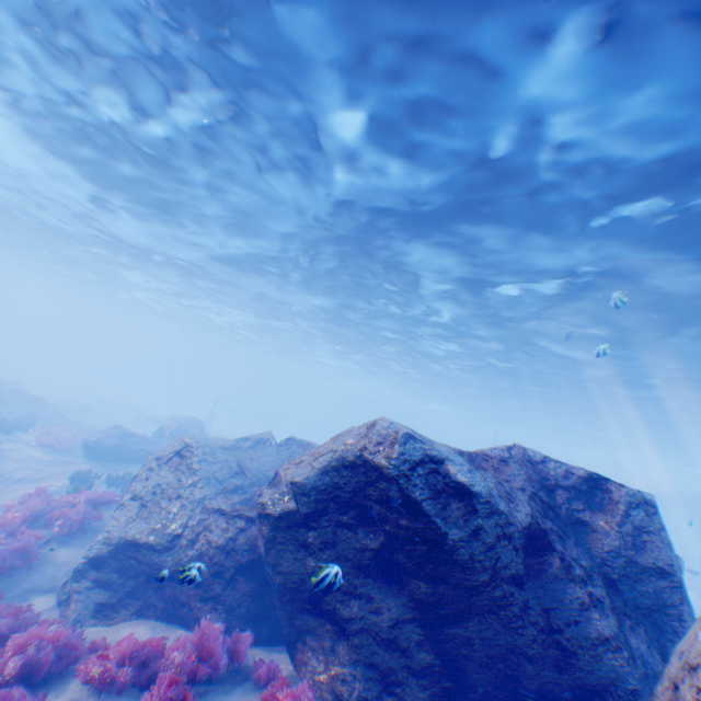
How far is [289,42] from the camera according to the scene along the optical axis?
7.84 m

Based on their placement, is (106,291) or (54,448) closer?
(54,448)

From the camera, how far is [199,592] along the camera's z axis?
22.3 feet

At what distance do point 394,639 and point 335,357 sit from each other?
3797 centimetres

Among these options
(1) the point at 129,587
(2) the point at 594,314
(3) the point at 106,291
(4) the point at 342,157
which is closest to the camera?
(1) the point at 129,587

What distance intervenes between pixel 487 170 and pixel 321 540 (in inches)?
388

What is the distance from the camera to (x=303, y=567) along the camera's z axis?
570cm

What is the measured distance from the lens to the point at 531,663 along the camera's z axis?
454 centimetres

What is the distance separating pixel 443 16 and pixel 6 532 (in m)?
14.9

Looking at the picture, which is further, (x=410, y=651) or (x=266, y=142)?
(x=266, y=142)

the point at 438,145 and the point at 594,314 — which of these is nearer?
the point at 438,145

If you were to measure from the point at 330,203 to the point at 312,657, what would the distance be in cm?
1285

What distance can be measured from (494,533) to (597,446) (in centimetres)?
5619

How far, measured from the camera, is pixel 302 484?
226 inches

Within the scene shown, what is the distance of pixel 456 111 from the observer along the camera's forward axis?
8.24 meters

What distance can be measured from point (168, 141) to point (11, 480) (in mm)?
14055

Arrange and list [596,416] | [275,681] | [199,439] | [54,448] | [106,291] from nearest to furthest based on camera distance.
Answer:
[275,681] < [199,439] < [54,448] < [596,416] < [106,291]

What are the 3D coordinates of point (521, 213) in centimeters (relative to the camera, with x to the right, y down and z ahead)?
(525, -421, 1074)

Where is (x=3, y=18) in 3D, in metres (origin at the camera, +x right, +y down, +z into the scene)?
(-9.36, -8.97, 9.46)

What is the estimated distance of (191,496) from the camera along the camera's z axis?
325 inches

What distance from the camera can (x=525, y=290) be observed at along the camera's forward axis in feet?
49.3

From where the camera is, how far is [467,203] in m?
11.0

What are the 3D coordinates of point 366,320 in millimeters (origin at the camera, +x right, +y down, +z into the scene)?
(1147, -2175, 25312)
